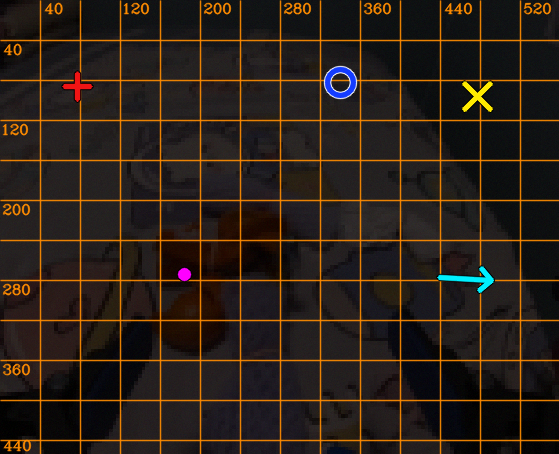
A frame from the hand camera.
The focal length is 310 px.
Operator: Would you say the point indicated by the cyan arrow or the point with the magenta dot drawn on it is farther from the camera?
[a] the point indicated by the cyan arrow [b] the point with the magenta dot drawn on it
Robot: a
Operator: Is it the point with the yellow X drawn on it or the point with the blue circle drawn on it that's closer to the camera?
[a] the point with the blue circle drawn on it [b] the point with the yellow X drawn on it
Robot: a
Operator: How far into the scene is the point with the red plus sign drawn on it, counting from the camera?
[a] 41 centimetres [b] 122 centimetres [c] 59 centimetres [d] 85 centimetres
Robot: c
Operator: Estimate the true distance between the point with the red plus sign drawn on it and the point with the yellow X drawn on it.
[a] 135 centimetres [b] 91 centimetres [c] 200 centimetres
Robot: a
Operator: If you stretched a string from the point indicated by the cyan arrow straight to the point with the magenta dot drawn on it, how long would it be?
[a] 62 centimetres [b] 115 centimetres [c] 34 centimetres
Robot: c
